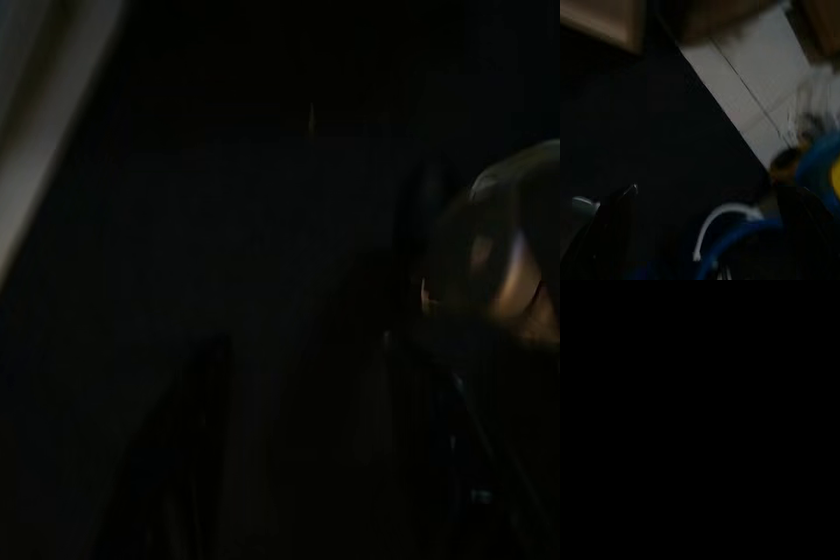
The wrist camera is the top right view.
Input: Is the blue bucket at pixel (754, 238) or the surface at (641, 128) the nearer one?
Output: the blue bucket at pixel (754, 238)
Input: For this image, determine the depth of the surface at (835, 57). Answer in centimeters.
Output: 89.2 centimeters
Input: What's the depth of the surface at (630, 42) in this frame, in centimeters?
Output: 60.7 centimeters
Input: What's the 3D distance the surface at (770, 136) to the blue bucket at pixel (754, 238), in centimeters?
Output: 40.5 centimeters
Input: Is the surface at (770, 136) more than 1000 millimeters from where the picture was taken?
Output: no
